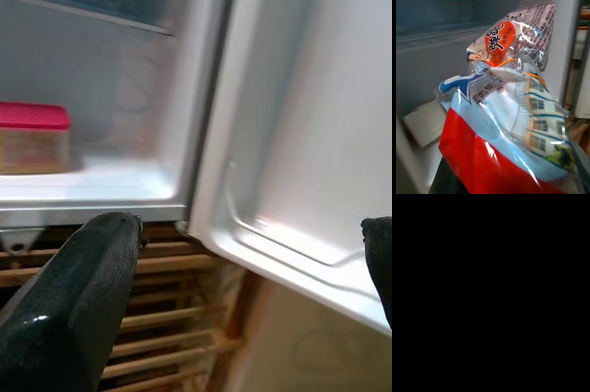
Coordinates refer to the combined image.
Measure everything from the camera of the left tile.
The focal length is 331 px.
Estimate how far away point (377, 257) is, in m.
0.093
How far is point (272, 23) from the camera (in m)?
0.245
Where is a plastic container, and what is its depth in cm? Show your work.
Position in the image: (19, 138)
Edge pixels: (22, 103), (22, 174)
Size in the image = 174 − 103 = 71 px
True size ≈ 8.2 cm
Depth = focal length × true size / size in the image = 331 × 8.2 / 71 = 38.2 cm
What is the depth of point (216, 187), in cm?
28.3
